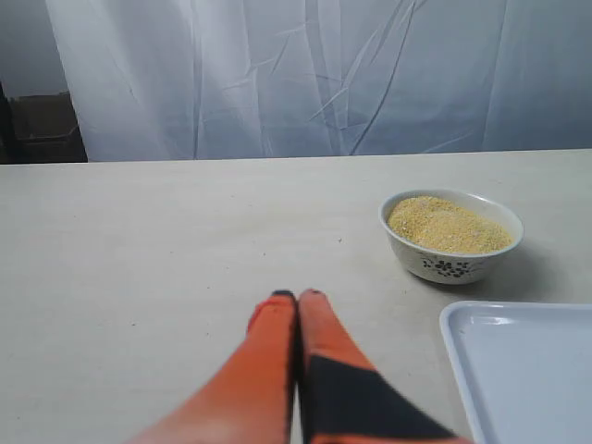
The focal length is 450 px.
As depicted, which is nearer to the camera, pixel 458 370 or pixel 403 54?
pixel 458 370

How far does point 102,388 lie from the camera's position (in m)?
0.349

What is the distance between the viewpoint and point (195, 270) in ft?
1.545

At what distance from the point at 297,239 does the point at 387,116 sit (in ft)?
1.242

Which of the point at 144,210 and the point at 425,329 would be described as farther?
the point at 144,210

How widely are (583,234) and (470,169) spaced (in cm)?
19.2

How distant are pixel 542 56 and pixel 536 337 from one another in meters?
0.540

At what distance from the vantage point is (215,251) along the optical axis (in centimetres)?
50.1

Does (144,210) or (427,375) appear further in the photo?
(144,210)

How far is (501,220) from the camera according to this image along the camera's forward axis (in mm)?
452

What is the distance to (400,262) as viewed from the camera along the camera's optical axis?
45.7cm

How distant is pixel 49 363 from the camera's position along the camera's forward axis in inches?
14.57

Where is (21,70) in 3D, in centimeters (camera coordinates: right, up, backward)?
(-49.6, 23.8, -83.7)

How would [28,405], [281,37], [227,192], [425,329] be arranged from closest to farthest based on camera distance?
[28,405]
[425,329]
[227,192]
[281,37]

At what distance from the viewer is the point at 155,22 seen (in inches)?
29.24

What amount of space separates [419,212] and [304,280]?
14.0 centimetres

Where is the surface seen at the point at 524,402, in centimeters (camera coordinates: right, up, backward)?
(16.2, -14.2, -32.4)

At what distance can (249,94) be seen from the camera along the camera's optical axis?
0.792m

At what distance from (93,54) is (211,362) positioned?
0.609 m

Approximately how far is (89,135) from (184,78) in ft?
0.699

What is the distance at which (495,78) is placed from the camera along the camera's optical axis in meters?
0.759

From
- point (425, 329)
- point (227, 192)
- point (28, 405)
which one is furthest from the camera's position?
point (227, 192)

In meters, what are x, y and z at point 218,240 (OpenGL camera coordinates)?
(-0.086, -0.045, -0.520)
